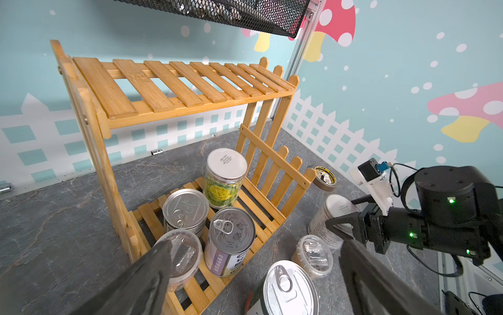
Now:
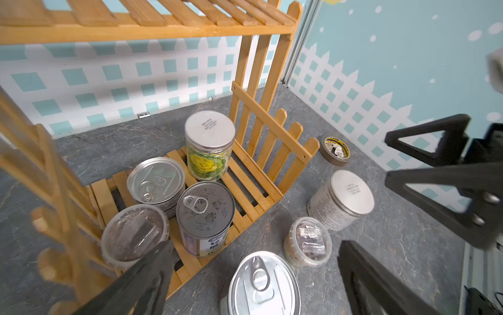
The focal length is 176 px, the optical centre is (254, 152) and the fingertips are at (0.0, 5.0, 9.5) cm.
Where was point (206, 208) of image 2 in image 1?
[232, 229]
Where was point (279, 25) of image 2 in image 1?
[285, 91]
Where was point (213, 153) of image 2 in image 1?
[231, 183]
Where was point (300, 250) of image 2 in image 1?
[308, 263]
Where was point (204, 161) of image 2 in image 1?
[222, 191]
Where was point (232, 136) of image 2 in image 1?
[245, 169]
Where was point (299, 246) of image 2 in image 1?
[307, 260]
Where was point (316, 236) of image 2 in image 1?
[318, 251]
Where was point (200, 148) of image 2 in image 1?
[220, 180]
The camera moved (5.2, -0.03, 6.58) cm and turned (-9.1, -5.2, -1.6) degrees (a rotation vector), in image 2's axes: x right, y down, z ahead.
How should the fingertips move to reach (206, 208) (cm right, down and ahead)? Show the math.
In image 1: (232, 229)
Lens distortion: small
With the camera's turn undone = (232, 229) rotated by (9.1, 5.2, 1.6) degrees = (247, 197)
Parallax in x = 247 − 206 = 41 px
Pixels from centre = 247 − 254 = -7 px
Depth = (focal length × move right − pixels from centre × move ahead) / parallax = (176 × 5.2 − (-7) × 6.58) / 41 = (915.2 − (-46.06)) / 41 = 961.26 / 41 = 23.4 cm
Right of the camera ≈ -6.3 cm
Down from the camera ≈ 6.9 cm
Offset = (right, down, depth) − fingertips = (-6.3, 6.9, 23.4) − (0.0, 5.0, 9.5) = (-6.3, 1.9, 13.9) cm
Would closing now pinch that exact spot? no
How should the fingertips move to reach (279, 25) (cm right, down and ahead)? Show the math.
In image 1: (285, 91)
Lens distortion: small
With the camera's turn undone = (285, 91) rotated by (9.1, 5.2, 1.6) degrees = (307, 57)
Parallax in y = 57 − 25 = 32 px
Pixels from centre = 57 − 152 = -95 px
Depth = (focal length × move down − pixels from centre × move ahead) / parallax = (176 × (-0.03) − (-95) × 6.58) / 32 = (-5.28 − (-625.1)) / 32 = 619.82 / 32 = 19.4 cm
Right of the camera ≈ 2.8 cm
Down from the camera ≈ -13.1 cm
Offset = (right, down, depth) − fingertips = (2.8, -13.1, 19.4) − (0.0, 5.0, 9.5) = (2.8, -18.1, 9.9) cm
Would closing now pinch that exact spot? no
